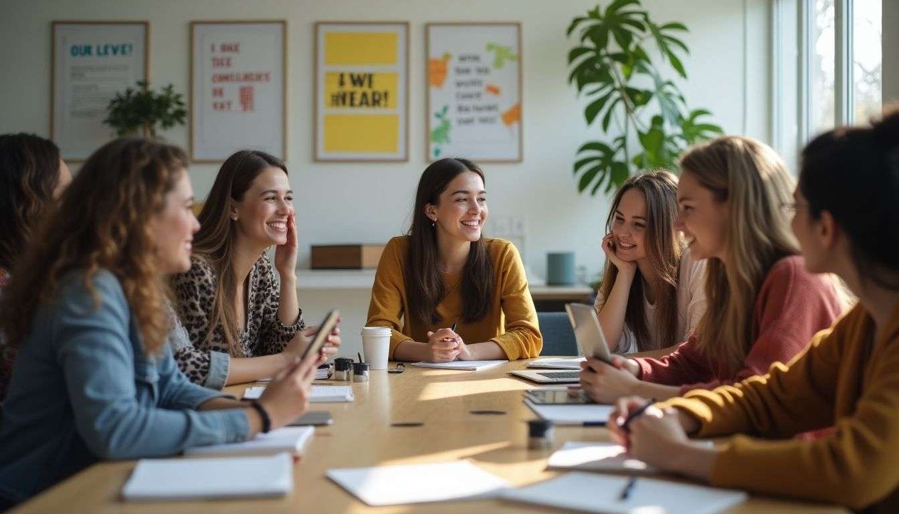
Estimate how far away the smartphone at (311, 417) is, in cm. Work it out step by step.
Opposite edges: (289, 424), (331, 424)
Real size across the view ≈ 7.6 cm
Apparent size = 331 - 289 = 42 px
Focal length ≈ 900 px
Distance = focal length × real size / apparent size = 900 × 7.6 / 42 = 162.9 cm
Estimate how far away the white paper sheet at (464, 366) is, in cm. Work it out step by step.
Opposite edges: (411, 364), (506, 362)
Real size across the view ≈ 26.7 cm
Apparent size = √((506 - 411)² + (364 - 362)²) = 95 px
Distance = focal length × real size / apparent size = 900 × 26.7 / 95 = 252.9 cm
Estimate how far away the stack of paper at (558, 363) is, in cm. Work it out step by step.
Opposite edges: (528, 363), (581, 363)
Real size across the view ≈ 15.1 cm
Apparent size = 581 - 528 = 53 px
Distance = focal length × real size / apparent size = 900 × 15.1 / 53 = 256.4 cm
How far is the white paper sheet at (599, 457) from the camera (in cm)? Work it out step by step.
Opposite edges: (547, 464), (652, 468)
Real size across the view ≈ 15.7 cm
Apparent size = √((652 - 547)² + (468 - 464)²) = 105 px
Distance = focal length × real size / apparent size = 900 × 15.7 / 105 = 134.6 cm
